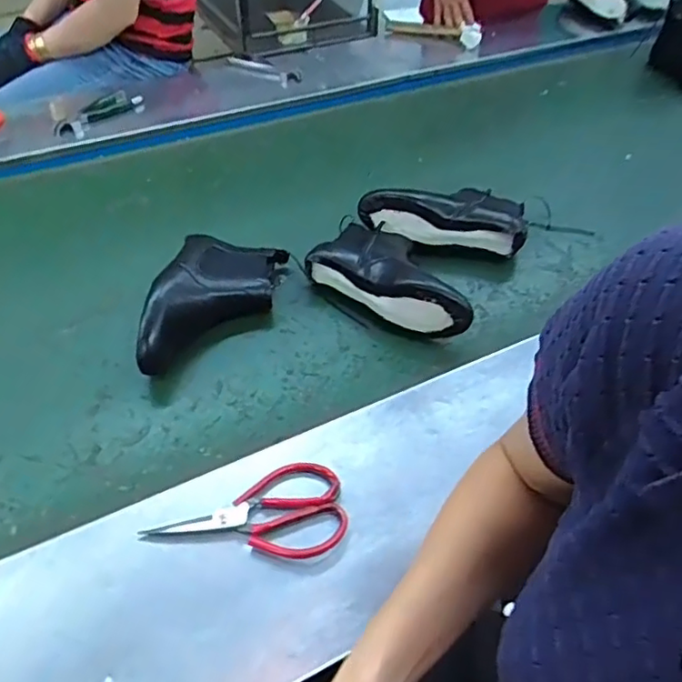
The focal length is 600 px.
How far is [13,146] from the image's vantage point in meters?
1.30

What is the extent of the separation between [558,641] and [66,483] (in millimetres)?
579

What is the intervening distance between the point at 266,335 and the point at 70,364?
26.5 cm

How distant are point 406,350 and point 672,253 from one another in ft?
1.95

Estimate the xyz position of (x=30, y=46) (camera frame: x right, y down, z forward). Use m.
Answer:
(-0.647, -0.613, 1.241)

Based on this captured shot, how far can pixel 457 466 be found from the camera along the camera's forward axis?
25.72 inches

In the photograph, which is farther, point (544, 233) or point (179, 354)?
point (544, 233)

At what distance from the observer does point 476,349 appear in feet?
2.58

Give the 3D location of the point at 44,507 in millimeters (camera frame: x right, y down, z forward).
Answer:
(-323, 182, 649)

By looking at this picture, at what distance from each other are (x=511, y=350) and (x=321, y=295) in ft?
0.93

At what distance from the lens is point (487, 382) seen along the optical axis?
73.6 centimetres

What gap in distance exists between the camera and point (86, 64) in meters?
1.29

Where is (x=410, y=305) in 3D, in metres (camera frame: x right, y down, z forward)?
(0.093, -0.047, 0.793)

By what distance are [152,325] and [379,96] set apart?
785mm

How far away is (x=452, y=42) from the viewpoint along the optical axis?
57.77 inches

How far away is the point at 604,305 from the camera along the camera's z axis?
243mm

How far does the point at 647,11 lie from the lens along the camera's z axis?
1498 millimetres

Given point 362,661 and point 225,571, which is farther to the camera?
point 225,571

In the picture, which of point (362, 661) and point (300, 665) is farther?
point (300, 665)

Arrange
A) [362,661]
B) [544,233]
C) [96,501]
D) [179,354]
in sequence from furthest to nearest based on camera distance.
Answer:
[544,233] > [179,354] > [96,501] > [362,661]

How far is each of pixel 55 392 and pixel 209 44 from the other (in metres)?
2.22

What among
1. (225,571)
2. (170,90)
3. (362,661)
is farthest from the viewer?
(170,90)

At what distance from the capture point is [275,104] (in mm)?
1271
